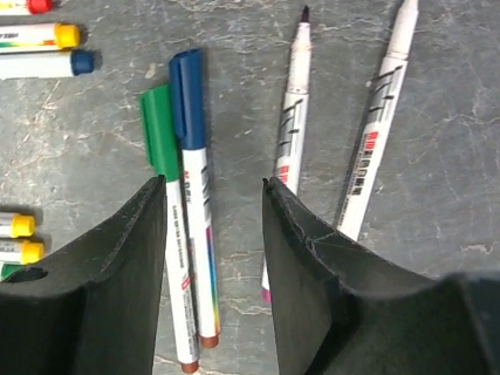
Along the gripper's pointing direction, would the green cap at 158,131 lie beyond a 2 cm advance? Reply YES or NO.
YES

Along the gripper's pointing direction, would the blue cap at 186,99 lie beyond a 3 cm advance? Reply YES or NO.
YES

The blue cap at 186,99 - right of the hand or not? Reply YES or NO.
NO

Verify: TCP axis passes within 2 cm of the green cap at 158,131. Reply YES or NO.
NO

